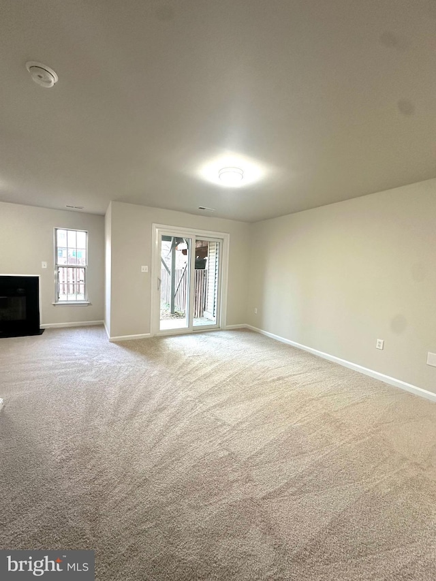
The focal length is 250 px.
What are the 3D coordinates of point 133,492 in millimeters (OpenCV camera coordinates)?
(-496, 1189, 1485)

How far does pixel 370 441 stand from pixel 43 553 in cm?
222

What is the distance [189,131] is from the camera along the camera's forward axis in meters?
1.96

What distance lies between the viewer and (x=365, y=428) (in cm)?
221

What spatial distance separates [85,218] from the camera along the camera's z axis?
526 cm

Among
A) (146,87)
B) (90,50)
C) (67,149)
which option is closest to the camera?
(90,50)

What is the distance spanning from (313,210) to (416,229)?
1583 millimetres

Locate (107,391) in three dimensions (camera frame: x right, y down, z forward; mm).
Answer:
(-1157, 1060, 2648)

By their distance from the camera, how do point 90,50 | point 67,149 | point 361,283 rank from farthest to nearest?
point 361,283
point 67,149
point 90,50

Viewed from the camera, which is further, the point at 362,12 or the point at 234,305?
the point at 234,305

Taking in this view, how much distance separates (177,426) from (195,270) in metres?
3.60

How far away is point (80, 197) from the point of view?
4043 mm

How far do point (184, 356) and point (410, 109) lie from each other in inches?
138

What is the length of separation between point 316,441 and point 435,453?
883 millimetres

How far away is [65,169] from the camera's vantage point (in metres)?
2.87

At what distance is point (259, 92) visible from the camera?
1.52 metres

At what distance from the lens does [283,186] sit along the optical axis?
10.3ft

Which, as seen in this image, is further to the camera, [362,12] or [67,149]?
[67,149]

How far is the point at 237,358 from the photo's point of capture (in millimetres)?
3795

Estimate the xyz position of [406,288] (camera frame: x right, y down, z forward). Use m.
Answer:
(2.22, -0.02, 2.97)

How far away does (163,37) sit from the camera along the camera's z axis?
3.89ft

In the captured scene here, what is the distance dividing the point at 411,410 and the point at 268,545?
7.03ft
